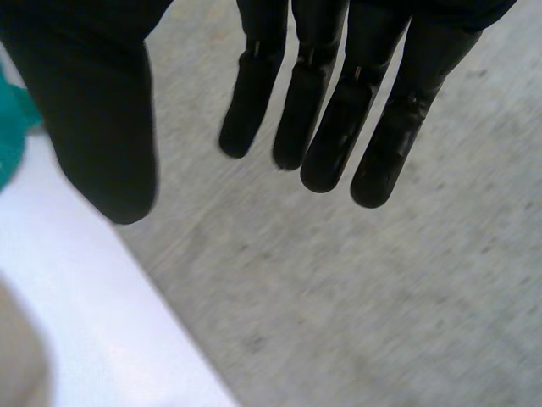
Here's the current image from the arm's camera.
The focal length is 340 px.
Given the spot at (351, 65) and the spot at (312, 286), the farther one from the lens is the spot at (312, 286).
The spot at (177, 270) is at a depth of 21 inches.
Seen from the camera, the spot at (197, 262) lies at a depth of 21 inches.
Compared with the spot at (85, 317), the spot at (177, 25) is farther from the lens by 14 inches.
The distance from the camera to the spot at (212, 373) comes out to 18 inches.
The estimated distance from the spot at (312, 286) to the spot at (351, 65) is 15 inches.
